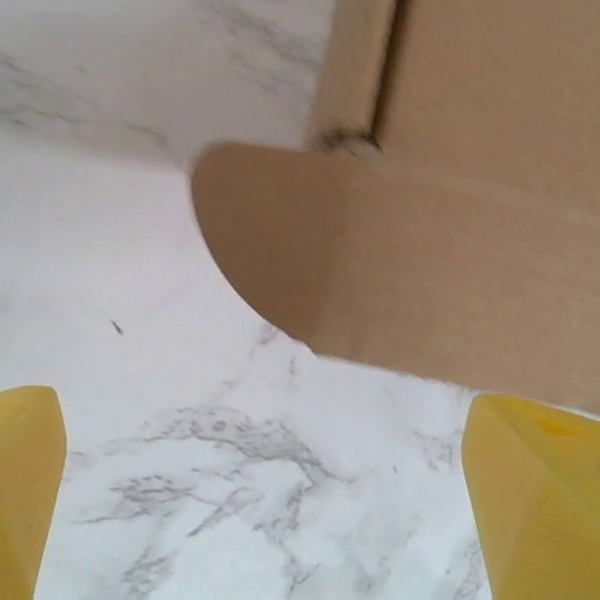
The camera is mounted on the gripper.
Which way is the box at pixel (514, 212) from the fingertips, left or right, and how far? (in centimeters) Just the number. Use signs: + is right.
6.0

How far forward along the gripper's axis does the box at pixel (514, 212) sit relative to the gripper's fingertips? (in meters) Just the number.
0.064

